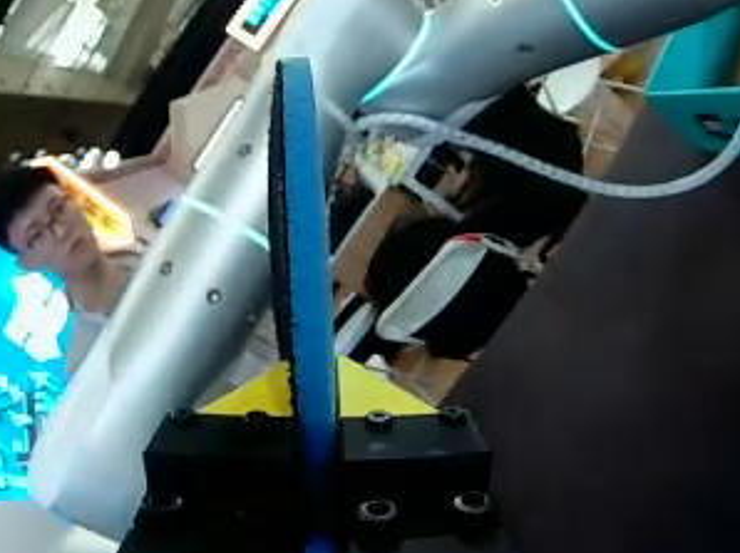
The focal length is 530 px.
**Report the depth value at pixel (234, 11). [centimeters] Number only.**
669.7

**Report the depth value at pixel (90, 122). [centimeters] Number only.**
668.3

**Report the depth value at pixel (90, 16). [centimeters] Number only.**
544.1

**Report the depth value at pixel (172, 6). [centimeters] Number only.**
609.1

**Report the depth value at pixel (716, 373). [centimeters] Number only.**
49.8

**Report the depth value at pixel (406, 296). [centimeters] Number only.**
150.8

